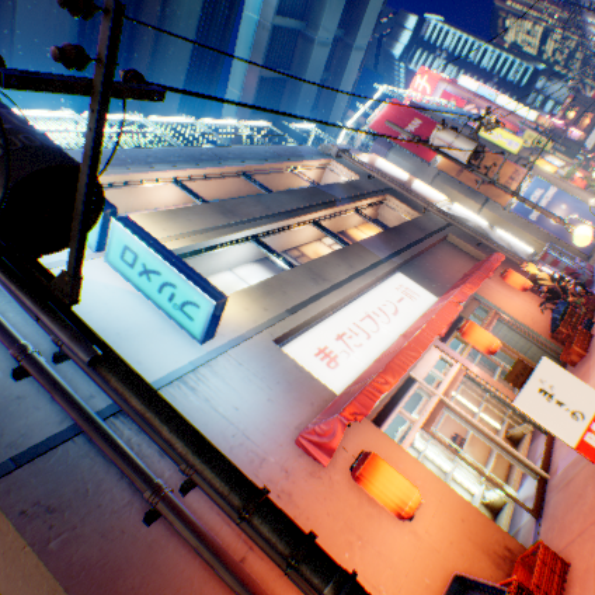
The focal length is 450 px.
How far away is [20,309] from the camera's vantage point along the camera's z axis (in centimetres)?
709

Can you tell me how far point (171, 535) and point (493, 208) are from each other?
21.7 m

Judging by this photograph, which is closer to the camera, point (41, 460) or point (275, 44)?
point (41, 460)

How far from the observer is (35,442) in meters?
5.65

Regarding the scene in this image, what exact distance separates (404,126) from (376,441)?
70.5 feet

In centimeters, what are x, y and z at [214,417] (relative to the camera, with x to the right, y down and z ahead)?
(-113, 167, 669)

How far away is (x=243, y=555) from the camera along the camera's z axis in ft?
17.6

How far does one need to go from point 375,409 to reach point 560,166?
30.6m

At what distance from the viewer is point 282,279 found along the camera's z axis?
1013cm

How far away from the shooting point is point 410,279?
42.5 feet

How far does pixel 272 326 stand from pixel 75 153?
22.7 feet

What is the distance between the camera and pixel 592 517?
579cm

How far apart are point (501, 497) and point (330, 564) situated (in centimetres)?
776

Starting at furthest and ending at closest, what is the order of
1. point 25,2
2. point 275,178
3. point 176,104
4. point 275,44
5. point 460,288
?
point 275,44
point 176,104
point 25,2
point 275,178
point 460,288

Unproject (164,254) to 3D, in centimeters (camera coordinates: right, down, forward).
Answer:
(-215, -75, 775)

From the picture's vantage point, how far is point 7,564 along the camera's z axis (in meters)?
5.43

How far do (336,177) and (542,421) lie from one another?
15.2 m

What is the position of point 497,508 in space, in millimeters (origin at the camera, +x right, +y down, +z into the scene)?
(4243, 4408, 9336)

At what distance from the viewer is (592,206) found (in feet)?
68.9

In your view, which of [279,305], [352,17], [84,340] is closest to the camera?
[84,340]

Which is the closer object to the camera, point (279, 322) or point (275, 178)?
point (279, 322)

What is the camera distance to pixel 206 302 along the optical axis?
734 cm
